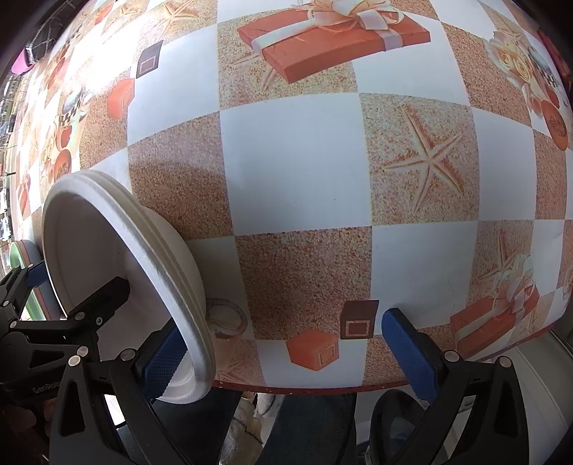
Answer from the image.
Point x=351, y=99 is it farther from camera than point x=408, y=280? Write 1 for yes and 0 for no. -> 0
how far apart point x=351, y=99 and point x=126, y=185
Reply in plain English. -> My estimate is 13.5 cm.
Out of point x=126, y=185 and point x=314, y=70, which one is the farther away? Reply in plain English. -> Point x=126, y=185 is further.
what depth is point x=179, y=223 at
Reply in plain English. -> Around 11.0 cm.
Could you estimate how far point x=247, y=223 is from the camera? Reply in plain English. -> Roughly 10.5 cm from the viewpoint.
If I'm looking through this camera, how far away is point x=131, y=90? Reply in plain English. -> That's 8.8 cm.
